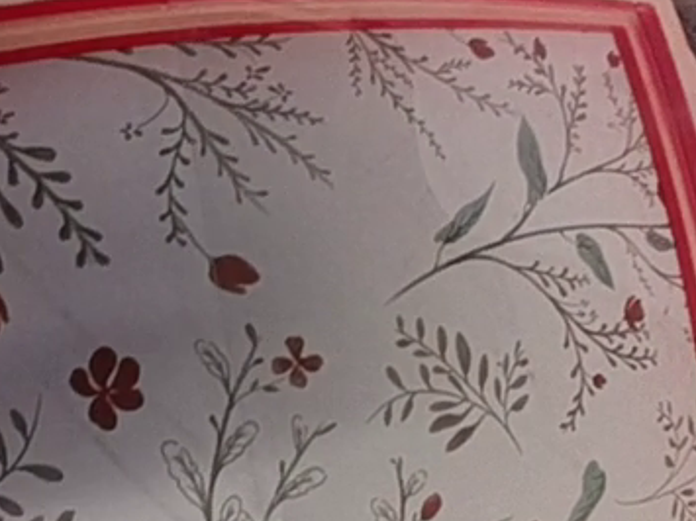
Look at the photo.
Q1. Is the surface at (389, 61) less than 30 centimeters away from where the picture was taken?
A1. Yep

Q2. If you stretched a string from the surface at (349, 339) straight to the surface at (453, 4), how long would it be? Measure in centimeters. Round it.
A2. 11 centimeters

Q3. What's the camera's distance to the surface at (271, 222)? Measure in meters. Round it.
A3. Its depth is about 0.16 meters.

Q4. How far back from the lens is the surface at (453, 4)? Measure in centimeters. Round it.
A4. Estimated at 19 centimeters.

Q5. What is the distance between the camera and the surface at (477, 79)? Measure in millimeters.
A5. I'd estimate 201 millimeters.

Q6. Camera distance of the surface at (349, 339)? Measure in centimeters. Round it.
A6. Estimated at 17 centimeters.

